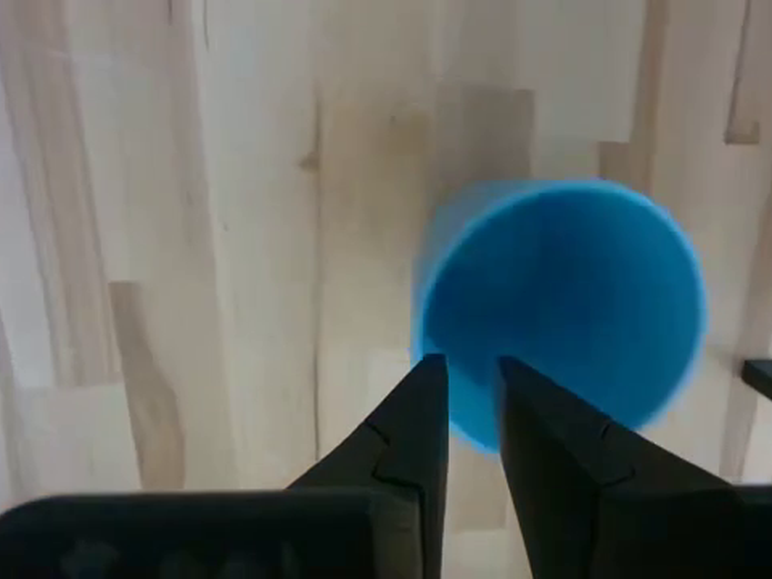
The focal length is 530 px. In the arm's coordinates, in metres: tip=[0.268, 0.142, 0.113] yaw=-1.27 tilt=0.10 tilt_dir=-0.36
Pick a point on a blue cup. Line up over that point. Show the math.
Blue cup: pixel (558, 282)
Spot straight below the gripper: (438, 249)
Gap right in the picture ≈ 0.048 m
Gap up in the picture ≈ -0.010 m
Picture right, in the arm's axes = (cos(yaw), sin(yaw)) = (cos(-1.27), sin(-1.27)) = (0.296, -0.955)
Picture up, in the arm's axes = (-sin(yaw), cos(yaw)) = (0.955, 0.296)
Move = gap right × picture right + gap up × picture up = 0.048 × (0.296, -0.955) + (-0.010) × (0.955, 0.296) = (0.005, -0.049) m
Goal = tip + move = (0.268, 0.142) + (0.005, -0.049) = (0.273, 0.093) m
Distance to move = √(0.005² + (-0.049)²) = 0.049 m
Already lined up (within 0.02 m)? 0.049 ≥ 0.02, so no
